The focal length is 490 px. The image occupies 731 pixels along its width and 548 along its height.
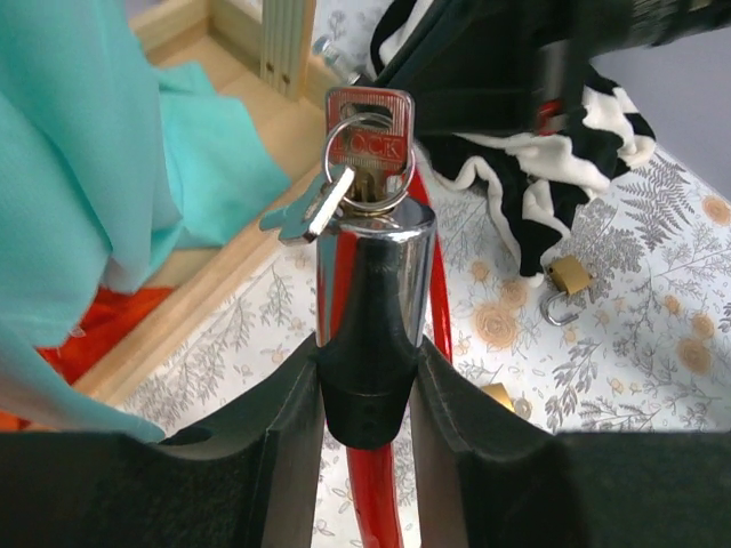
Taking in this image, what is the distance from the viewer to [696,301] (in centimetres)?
52.1

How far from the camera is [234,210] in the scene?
0.43m

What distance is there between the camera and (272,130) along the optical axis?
1.601ft

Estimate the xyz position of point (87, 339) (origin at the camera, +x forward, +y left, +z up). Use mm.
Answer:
(345, 194, -46)

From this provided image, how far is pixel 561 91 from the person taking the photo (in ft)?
0.67

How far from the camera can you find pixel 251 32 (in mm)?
490

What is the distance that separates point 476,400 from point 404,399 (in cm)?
2.7

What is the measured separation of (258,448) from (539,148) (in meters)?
0.48

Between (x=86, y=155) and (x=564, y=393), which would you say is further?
(x=564, y=393)

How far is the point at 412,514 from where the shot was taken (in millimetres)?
368

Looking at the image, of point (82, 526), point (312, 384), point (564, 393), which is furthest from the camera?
point (564, 393)

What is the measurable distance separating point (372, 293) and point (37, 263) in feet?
0.43

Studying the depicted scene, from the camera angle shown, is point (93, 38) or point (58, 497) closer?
point (58, 497)

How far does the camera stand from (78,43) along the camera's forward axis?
0.12 meters

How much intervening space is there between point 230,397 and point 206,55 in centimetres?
35.3

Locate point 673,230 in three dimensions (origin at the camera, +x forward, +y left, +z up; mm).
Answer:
(561, -360, 51)

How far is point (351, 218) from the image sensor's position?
3.99 inches

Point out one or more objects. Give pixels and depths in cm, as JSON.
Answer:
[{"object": "key", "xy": [370, 128], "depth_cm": 10.1}]
